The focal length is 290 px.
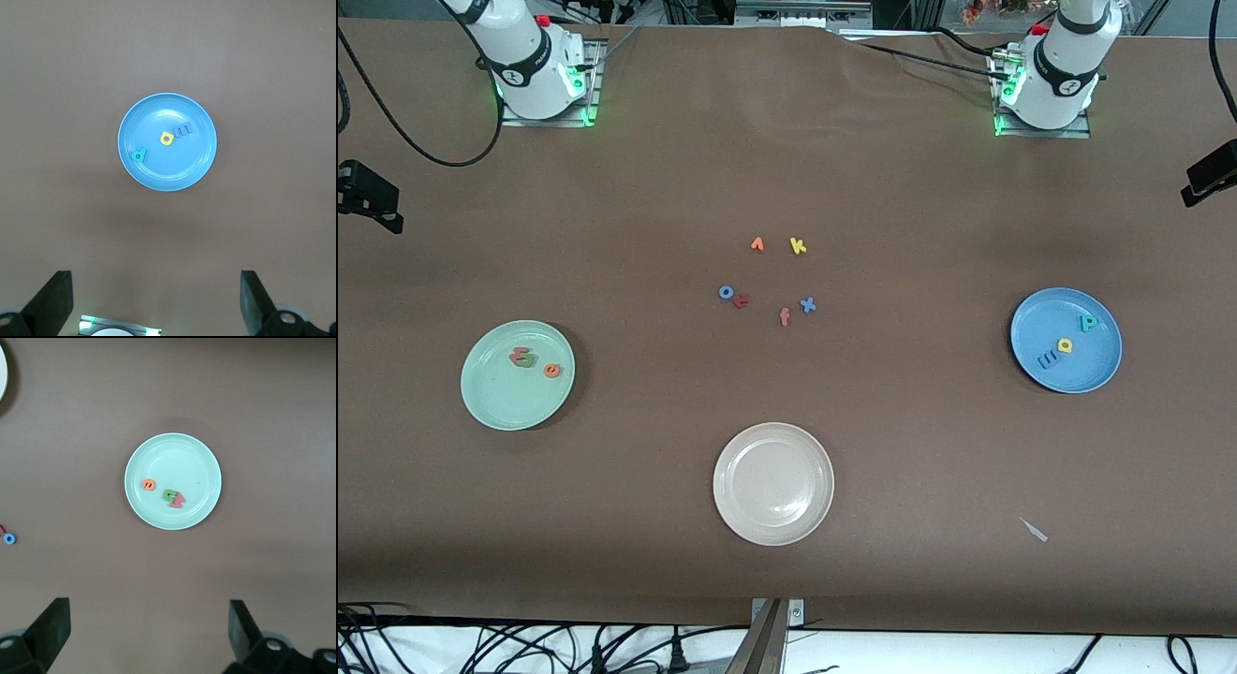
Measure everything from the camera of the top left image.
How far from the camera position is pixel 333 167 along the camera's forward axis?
605mm

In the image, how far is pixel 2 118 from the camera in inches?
23.13

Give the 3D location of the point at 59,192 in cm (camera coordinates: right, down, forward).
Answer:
(-23.3, 5.3, 61.7)

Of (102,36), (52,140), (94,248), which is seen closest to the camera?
(102,36)

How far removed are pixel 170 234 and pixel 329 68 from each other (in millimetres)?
481

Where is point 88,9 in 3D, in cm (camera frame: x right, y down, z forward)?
(-15.3, -30.2, 54.7)

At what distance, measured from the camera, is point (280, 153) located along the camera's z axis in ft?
1.967

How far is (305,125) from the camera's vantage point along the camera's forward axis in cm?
58.8

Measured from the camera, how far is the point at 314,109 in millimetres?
581

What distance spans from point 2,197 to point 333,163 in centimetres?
72.1

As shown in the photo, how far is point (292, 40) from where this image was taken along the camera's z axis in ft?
1.823

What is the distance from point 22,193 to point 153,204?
0.281 m

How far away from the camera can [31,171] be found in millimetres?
609

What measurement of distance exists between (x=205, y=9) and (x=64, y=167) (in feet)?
1.395

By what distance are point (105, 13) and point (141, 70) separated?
0.125m

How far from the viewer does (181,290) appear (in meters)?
0.663

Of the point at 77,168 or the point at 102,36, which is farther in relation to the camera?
the point at 77,168

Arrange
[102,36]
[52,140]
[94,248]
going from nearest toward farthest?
[102,36], [52,140], [94,248]

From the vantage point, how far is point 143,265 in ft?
2.134

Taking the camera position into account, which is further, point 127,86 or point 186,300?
point 186,300

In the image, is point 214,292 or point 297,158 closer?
point 297,158

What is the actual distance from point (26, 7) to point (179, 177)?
441mm

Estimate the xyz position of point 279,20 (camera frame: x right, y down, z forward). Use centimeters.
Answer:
(21.8, -28.7, 54.9)
